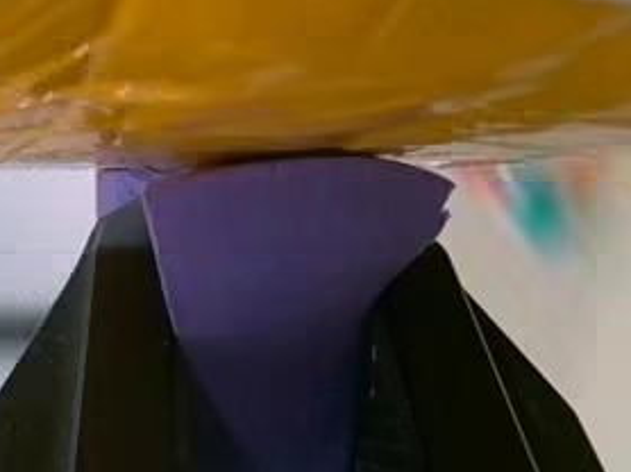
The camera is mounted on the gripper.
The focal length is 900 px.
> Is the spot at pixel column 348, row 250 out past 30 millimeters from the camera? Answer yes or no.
yes
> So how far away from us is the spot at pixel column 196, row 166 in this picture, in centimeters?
roughly 7 centimeters
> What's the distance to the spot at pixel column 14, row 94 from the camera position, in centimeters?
roughly 6 centimeters
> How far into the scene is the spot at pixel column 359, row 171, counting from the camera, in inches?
roughly 3 inches
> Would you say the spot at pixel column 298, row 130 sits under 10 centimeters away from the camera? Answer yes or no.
yes
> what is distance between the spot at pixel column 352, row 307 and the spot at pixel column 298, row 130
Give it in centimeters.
roughly 2 centimeters
